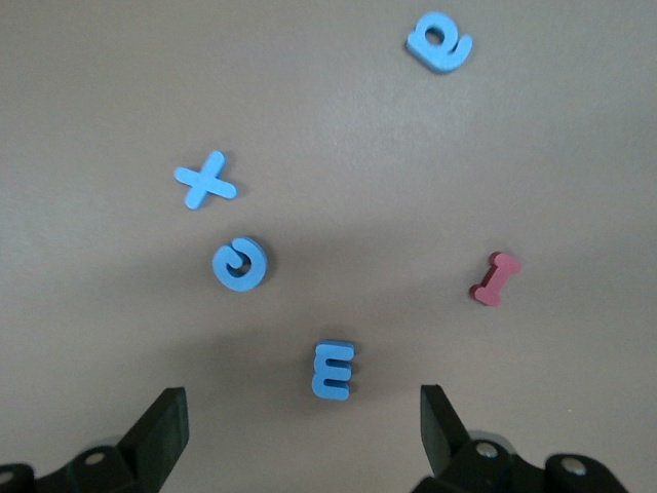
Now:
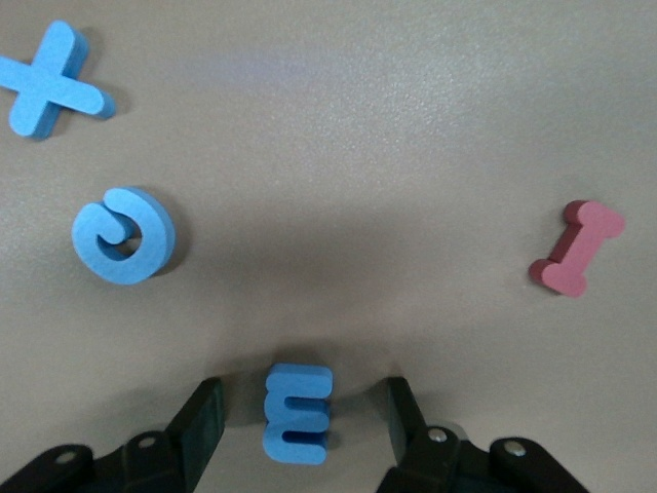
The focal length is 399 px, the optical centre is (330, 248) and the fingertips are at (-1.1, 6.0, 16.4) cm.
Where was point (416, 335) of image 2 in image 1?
[403, 326]
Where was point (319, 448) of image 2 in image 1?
[345, 390]
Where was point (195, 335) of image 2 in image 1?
[276, 320]
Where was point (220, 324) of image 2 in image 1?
[289, 314]
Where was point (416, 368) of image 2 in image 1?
[402, 345]
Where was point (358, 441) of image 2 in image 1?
[367, 388]
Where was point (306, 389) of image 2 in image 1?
[338, 354]
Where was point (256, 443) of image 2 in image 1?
[307, 384]
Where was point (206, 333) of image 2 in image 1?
[282, 319]
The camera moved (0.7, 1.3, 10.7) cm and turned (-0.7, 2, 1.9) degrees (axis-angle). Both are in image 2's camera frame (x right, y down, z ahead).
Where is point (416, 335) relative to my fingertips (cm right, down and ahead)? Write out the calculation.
Same point in image 1: (403, 326)
Lens distortion: small
Without the rotation = (403, 326) rotated by (0.7, -2, -1.9) degrees = (391, 318)
Shift in x = 391 − 416 = -25 px
Pixels from centre = 391 − 330 = 61 px
Depth = (focal length × move right − pixels from centre × move ahead) ÷ shift = (399 × 0.7 − 61 × 10.7) ÷ (-25) = (279.3 − 652.7) ÷ (-25) = -373.4 ÷ (-25) = 14.9 cm
Right of the camera = (x − centre x) × depth ÷ focal length = (416 − 330) × 14.9 ÷ 399 = 3.2 cm
Down from the camera = (y − centre y) × depth ÷ focal length = (335 − 248) × 14.9 ÷ 399 = 3.2 cm
From the fingertips = (right, down, depth) − fingertips = (3.2, 3.2, 14.9) − (-1.1, 6.0, 16.4) = (4.3, -2.8, -1.5) cm
Is that point where the fingertips would close? no
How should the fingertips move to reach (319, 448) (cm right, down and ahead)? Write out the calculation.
Same point in image 1: (345, 390)
Lens distortion: small
Without the rotation = (345, 390) rotated by (0.7, -2, -1.9) degrees = (336, 384)
Shift in y = 384 − 448 = -64 px
Pixels from centre = 384 − 248 = 136 px
Depth = (focal length × move down − pixels from centre × move ahead) ÷ shift = (399 × 1.3 − 136 × 10.7) ÷ (-64) = (518.7 − 1455.2) ÷ (-64) = -936.5 ÷ (-64) = 14.6 cm
Right of the camera = (x − centre x) × depth ÷ focal length = (319 − 330) × 14.6 ÷ 399 = -0.4 cm
Down from the camera = (y − centre y) × depth ÷ focal length = (448 − 248) × 14.6 ÷ 399 = 7.3 cm
From the fingertips = (right, down, depth) − fingertips = (-0.4, 7.3, 14.6) − (-1.1, 6.0, 16.4) = (0.7, 1.3, -1.8) cm
Is that point where the fingertips would close? maybe
